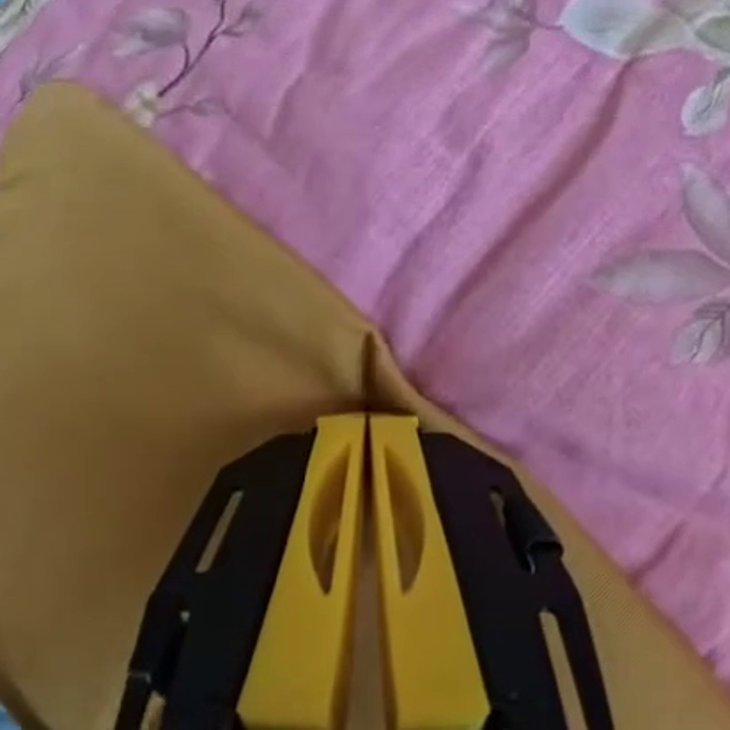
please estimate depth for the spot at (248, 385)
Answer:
14.5 cm
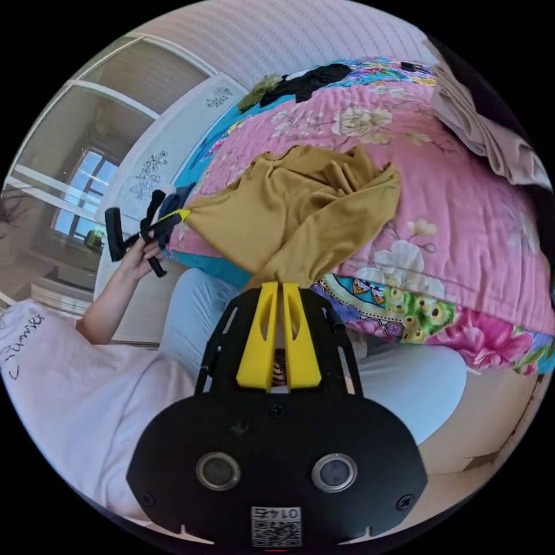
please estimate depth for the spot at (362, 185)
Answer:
18.6 cm
